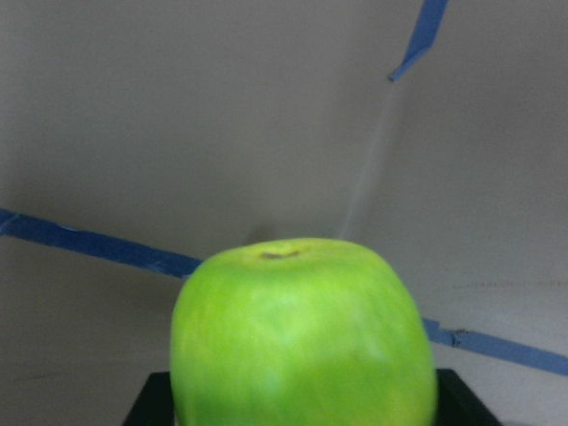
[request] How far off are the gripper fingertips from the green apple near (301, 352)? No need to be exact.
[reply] 0.03 m
